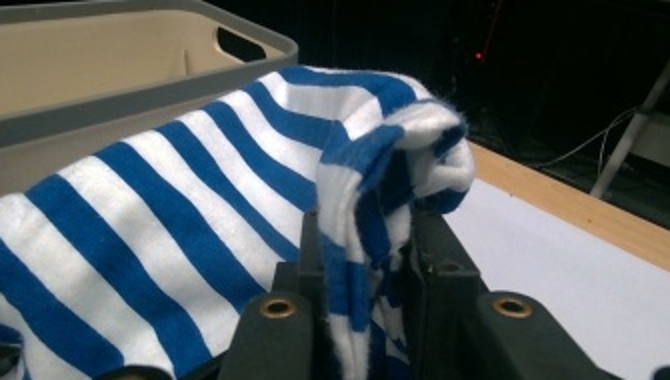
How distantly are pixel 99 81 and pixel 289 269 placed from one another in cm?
40.4

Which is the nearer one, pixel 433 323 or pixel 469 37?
pixel 433 323

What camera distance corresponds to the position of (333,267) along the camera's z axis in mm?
75

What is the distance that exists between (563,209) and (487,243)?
0.130 m

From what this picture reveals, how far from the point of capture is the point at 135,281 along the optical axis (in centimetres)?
9.4

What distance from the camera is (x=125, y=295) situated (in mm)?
92

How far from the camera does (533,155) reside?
1.733 m

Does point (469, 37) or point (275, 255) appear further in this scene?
point (469, 37)

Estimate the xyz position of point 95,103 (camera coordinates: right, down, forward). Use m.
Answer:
(-0.130, -0.047, 0.235)

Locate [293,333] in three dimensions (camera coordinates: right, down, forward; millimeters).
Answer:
(-6, 21, 63)

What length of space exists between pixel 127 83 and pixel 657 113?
1.566m

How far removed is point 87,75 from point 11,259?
0.376 metres

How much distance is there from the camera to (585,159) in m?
1.623

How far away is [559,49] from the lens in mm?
1413

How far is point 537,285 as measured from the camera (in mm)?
280

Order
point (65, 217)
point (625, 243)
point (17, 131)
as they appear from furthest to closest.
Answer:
1. point (625, 243)
2. point (17, 131)
3. point (65, 217)

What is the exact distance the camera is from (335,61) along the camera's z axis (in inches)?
61.09

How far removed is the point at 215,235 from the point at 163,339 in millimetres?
28

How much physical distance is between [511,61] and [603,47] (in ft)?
1.352

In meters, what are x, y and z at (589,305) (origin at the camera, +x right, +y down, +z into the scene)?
(0.160, 0.073, 0.271)

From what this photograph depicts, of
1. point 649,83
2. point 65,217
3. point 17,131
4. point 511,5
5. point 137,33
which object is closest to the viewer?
point 65,217

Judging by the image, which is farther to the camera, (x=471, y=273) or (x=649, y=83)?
(x=649, y=83)

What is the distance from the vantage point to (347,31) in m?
1.509
